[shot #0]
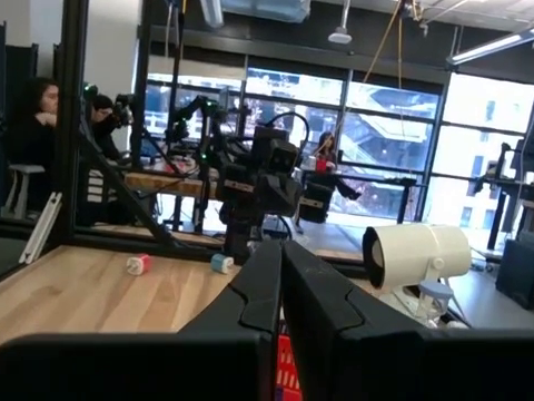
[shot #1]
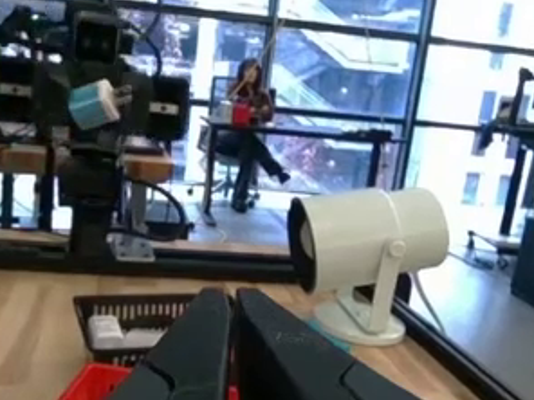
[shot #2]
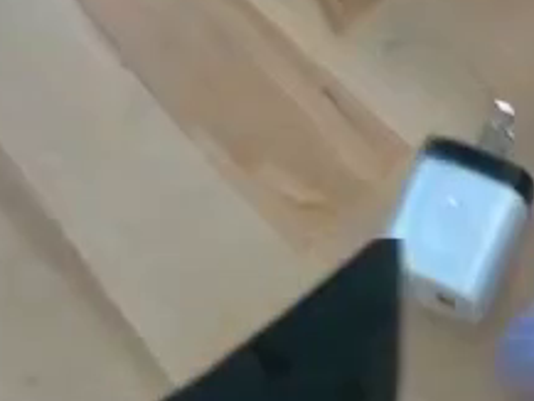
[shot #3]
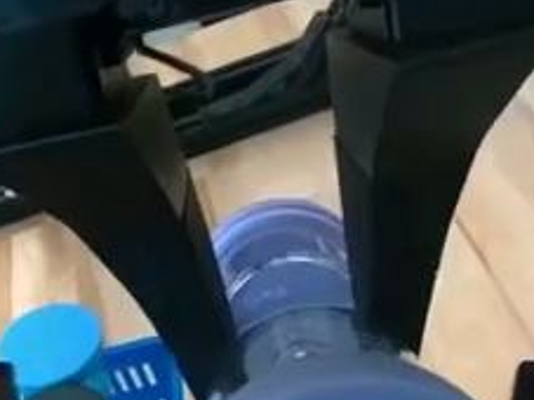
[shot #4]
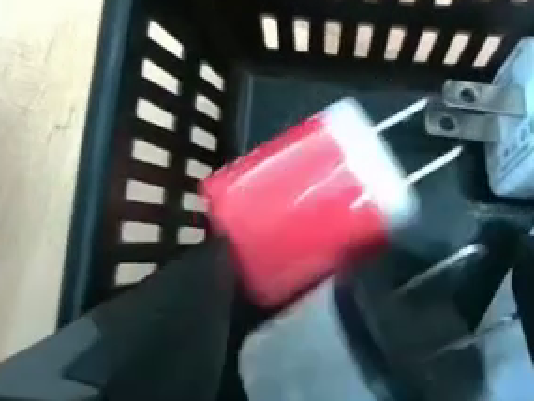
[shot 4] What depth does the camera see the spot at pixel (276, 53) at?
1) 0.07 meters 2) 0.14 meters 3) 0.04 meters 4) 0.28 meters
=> 2
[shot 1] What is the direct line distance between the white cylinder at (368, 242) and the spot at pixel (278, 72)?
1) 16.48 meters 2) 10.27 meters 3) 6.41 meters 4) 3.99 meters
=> 4
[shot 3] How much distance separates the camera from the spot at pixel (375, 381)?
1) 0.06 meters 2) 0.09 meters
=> 2
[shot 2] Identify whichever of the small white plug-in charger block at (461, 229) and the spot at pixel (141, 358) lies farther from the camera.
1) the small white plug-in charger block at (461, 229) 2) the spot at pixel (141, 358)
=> 2
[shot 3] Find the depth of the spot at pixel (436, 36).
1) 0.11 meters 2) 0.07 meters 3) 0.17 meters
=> 1
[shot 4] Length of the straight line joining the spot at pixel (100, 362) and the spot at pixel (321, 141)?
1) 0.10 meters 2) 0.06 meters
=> 2
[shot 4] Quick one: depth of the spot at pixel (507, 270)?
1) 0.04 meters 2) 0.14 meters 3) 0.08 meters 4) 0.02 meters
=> 2
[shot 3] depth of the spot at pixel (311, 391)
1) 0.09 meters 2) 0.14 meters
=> 1
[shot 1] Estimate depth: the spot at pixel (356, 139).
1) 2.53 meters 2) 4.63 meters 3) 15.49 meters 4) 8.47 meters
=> 2
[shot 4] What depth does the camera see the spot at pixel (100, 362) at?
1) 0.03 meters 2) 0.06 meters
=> 2
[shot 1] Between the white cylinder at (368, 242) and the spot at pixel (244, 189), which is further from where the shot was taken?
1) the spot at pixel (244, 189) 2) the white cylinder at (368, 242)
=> 1
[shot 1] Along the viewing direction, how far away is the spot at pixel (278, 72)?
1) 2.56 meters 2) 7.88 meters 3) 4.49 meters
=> 3
